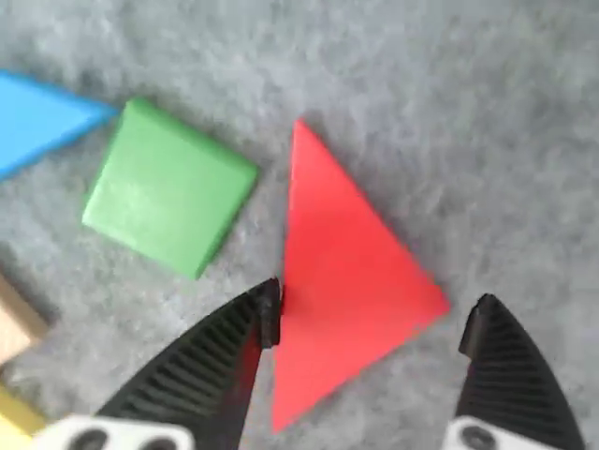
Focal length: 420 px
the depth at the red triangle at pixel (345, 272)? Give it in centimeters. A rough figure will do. The red triangle at pixel (345, 272) sits about 11 centimeters away.
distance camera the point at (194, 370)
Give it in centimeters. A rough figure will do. About 9 centimeters.
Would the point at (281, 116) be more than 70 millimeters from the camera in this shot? Yes.
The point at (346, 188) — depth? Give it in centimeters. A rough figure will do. Its depth is about 11 centimeters.
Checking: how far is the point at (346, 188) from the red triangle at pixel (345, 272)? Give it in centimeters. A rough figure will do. Straight line: 2 centimeters.
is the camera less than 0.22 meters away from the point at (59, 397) Yes.
